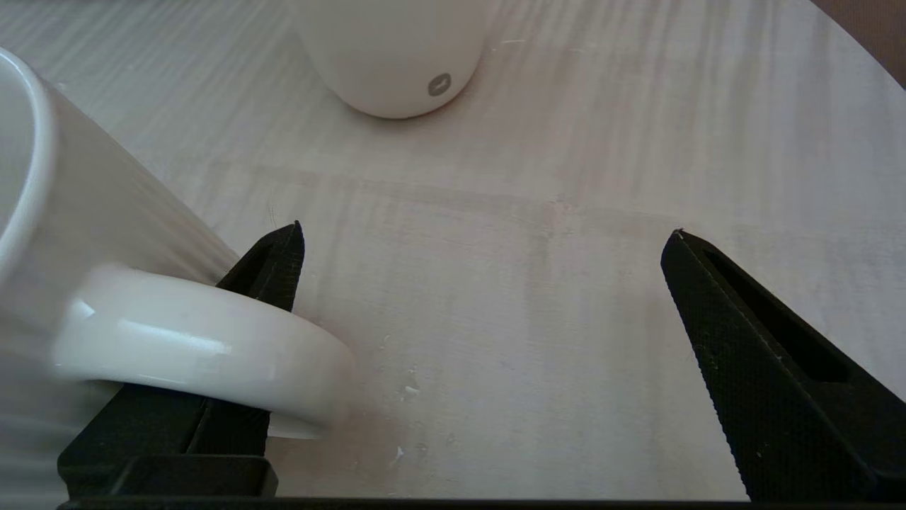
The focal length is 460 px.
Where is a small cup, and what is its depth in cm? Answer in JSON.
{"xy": [396, 57], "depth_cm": 15.6}
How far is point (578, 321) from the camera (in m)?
0.146
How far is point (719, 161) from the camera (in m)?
0.169
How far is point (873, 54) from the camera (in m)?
0.186
